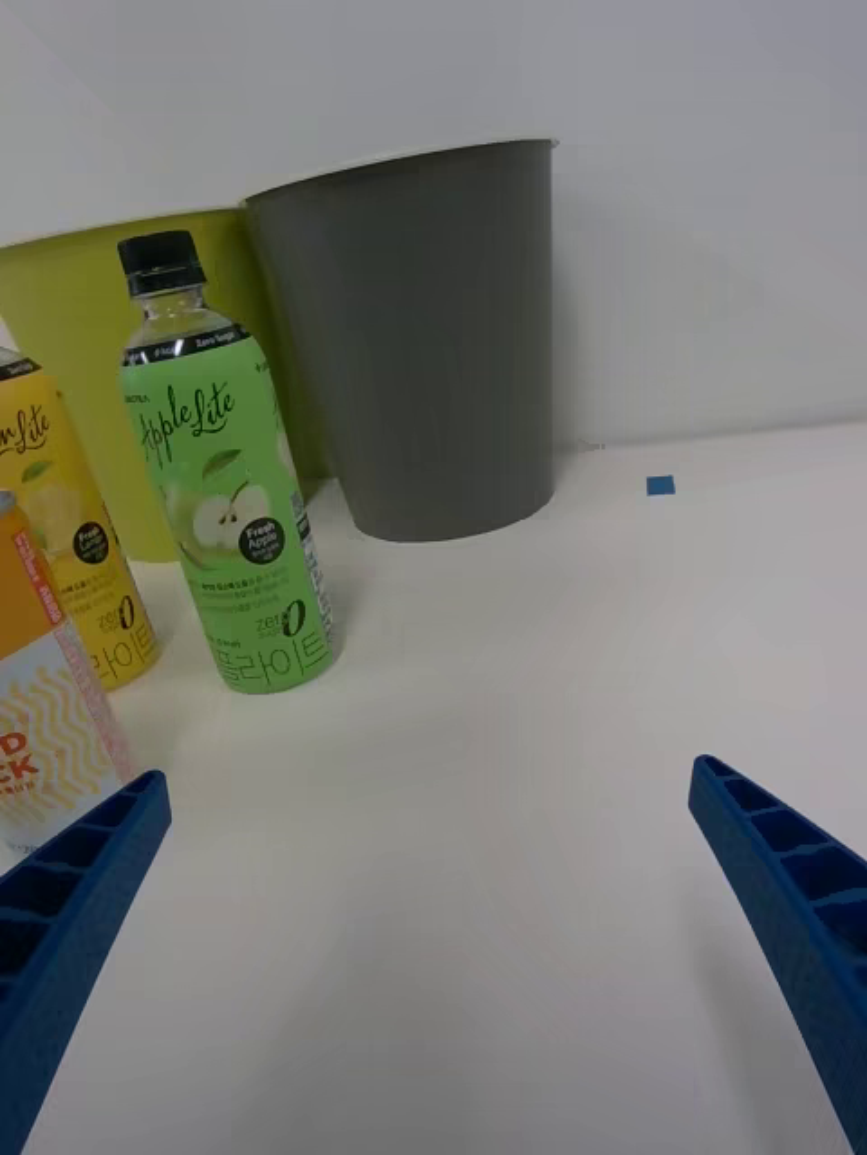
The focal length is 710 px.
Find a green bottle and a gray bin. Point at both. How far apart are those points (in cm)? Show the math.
Green bottle: at (203, 406), depth ≈ 28.6 cm
Gray bin: at (423, 327), depth ≈ 41.6 cm
Difference across the image ≈ 11.8 cm
Depth difference = 41.6 − 28.6 = 13.0 cm
Straight-line distance = √(difference across the image² + depth difference²) = √(11.8² + 13.0²) = 17.6 cm
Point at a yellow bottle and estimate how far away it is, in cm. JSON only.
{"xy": [40, 455], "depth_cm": 32.5}
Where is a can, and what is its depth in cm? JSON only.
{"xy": [62, 744], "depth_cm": 24.7}
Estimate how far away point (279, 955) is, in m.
0.21
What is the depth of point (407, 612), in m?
0.40
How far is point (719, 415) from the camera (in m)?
0.58
